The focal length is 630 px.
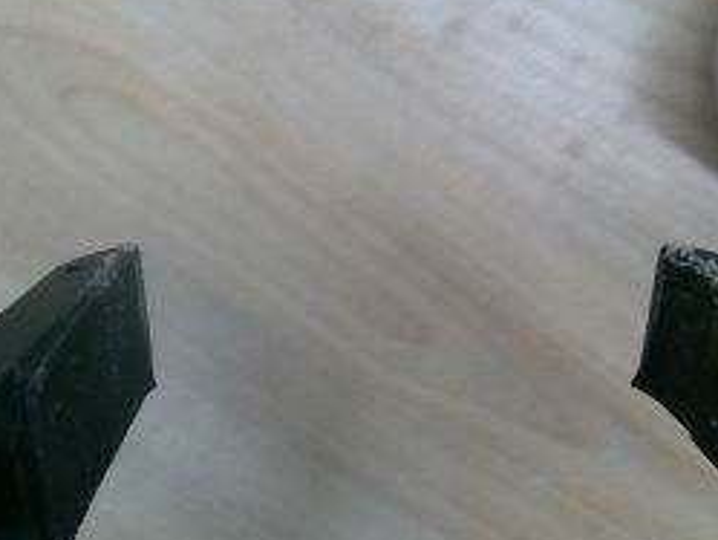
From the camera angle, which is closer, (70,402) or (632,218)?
(70,402)

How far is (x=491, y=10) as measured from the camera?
0.14 meters

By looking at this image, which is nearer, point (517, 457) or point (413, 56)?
point (413, 56)

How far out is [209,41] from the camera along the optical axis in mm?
143

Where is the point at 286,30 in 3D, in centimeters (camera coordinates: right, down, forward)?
(-1.6, -5.5, 14.3)

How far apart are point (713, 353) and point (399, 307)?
8.1 centimetres

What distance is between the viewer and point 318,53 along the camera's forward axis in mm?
144

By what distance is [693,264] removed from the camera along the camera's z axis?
0.298 ft

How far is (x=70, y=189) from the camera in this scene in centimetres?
15.0

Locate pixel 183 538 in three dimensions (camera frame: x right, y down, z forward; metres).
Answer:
(-0.047, 0.072, 0.170)

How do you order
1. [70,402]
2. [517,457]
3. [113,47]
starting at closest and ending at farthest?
1. [70,402]
2. [113,47]
3. [517,457]

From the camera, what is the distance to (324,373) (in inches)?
6.30

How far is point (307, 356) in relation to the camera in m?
0.16

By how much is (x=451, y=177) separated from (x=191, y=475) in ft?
0.34

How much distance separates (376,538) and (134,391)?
0.10m

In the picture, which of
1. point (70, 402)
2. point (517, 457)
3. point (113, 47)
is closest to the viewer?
point (70, 402)

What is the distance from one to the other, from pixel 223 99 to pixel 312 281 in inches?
1.89

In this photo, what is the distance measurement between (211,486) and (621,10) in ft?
0.51

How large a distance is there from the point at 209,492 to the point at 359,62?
0.12 metres

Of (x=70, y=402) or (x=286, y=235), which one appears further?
(x=286, y=235)

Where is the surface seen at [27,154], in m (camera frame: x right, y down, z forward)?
(-0.079, -0.027, 0.148)

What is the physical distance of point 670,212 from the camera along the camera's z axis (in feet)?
0.50

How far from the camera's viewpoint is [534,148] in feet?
0.49
